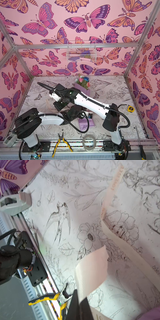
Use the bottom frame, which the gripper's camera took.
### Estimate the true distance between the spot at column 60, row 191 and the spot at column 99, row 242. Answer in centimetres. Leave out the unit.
22.2

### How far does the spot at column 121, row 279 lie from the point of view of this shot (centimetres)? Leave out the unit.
27.4

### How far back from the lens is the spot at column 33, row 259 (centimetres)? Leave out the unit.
35.0

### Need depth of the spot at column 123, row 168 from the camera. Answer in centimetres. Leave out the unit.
28.9

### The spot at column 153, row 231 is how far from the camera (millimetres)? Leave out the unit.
256

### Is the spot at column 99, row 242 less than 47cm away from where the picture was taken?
yes

